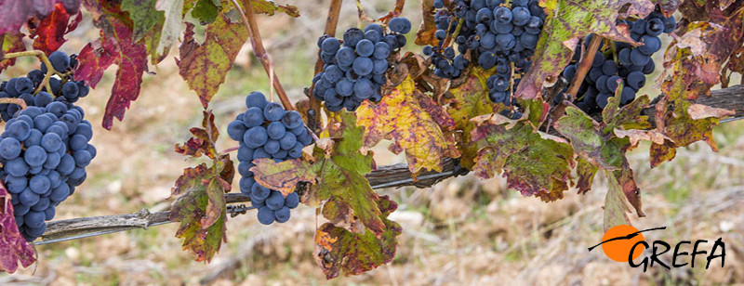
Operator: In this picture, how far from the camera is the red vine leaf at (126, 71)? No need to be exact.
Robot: It's about 0.78m away.
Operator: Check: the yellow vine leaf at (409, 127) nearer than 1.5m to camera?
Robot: yes
